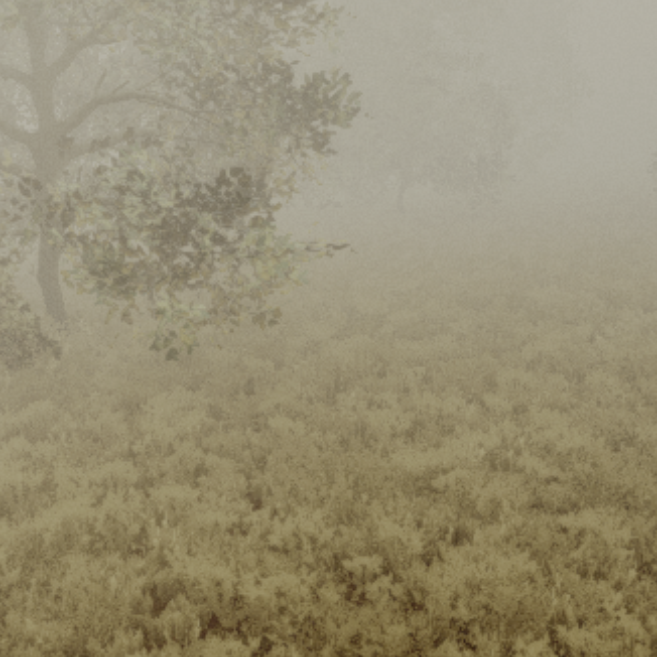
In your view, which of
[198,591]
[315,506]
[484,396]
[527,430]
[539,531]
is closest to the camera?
[198,591]

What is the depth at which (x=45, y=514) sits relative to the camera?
6.33 metres

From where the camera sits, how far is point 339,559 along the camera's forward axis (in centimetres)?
645

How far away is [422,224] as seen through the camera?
2781 cm

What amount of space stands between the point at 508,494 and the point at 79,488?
4.64m

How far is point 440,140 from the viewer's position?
3419 cm

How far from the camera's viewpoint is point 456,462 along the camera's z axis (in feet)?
25.5

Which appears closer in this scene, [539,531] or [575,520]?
[539,531]

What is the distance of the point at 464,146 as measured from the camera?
34.2 m

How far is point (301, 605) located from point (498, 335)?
29.4 feet

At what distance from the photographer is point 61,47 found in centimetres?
1681

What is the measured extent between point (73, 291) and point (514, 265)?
12498 millimetres

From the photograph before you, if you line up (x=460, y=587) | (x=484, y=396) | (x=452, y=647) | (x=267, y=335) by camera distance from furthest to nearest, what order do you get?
(x=267, y=335)
(x=484, y=396)
(x=460, y=587)
(x=452, y=647)

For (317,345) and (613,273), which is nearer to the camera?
(317,345)

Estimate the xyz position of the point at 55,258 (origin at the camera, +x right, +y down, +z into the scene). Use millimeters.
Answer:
(-5816, -1476, 13199)

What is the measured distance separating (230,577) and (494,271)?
48.0 feet

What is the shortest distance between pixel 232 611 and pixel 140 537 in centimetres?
174

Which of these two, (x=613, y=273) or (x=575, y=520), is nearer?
(x=575, y=520)

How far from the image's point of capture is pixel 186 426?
8.52 meters

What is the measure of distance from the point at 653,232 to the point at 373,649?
2466 centimetres
